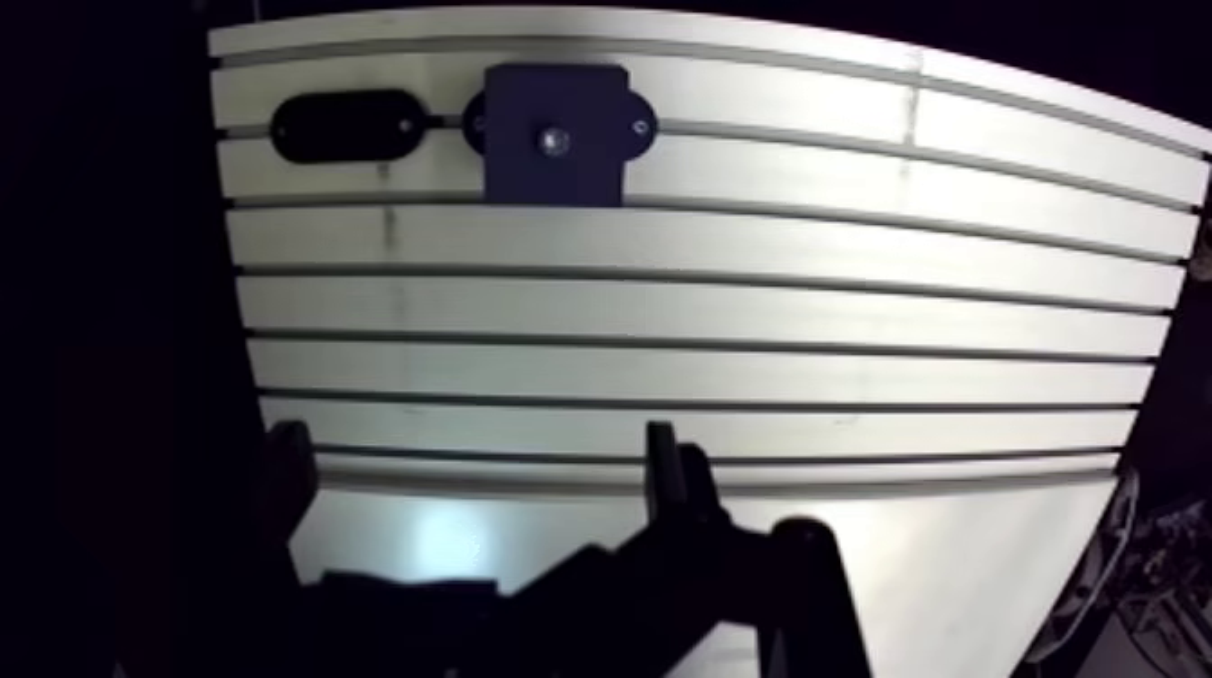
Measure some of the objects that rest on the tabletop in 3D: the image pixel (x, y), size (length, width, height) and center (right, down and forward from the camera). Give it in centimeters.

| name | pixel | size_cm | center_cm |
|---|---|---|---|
| black oval plate | [356, 125] | [10.6, 4.4, 1.8] | [-16.1, -13.6, 40.1] |

